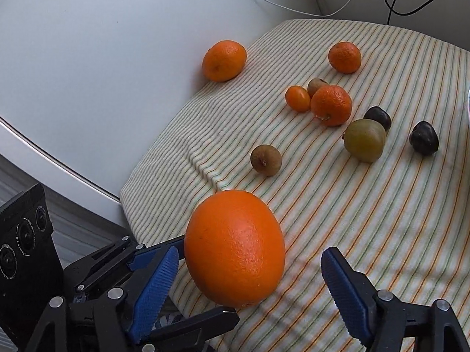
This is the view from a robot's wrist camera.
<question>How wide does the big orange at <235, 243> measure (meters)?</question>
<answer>around 0.058 meters</answer>
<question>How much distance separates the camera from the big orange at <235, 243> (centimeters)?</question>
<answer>around 11.2 centimeters</answer>
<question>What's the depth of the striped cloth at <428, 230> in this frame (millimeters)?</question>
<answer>around 109 millimeters</answer>
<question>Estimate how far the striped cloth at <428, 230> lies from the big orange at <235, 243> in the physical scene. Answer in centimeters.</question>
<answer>around 12.4 centimeters</answer>
